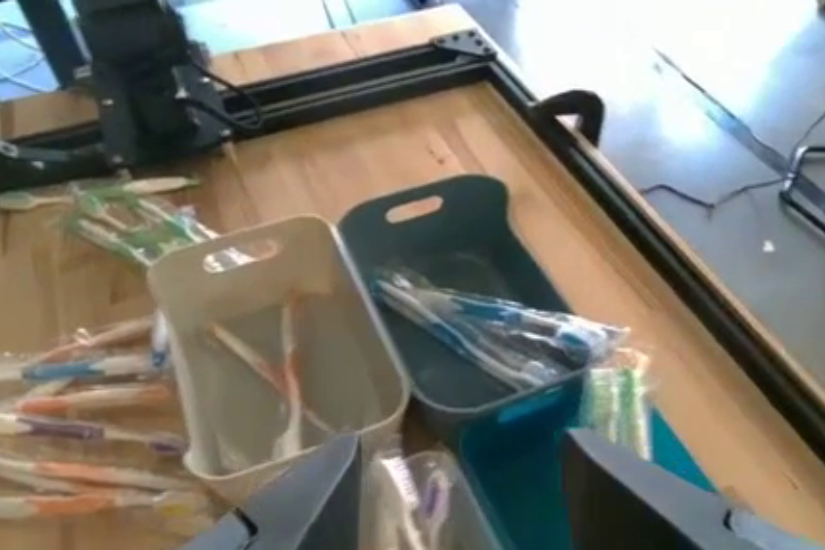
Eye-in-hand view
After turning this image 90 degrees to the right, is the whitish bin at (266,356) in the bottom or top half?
Top.
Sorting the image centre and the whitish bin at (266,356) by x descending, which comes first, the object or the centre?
The centre.
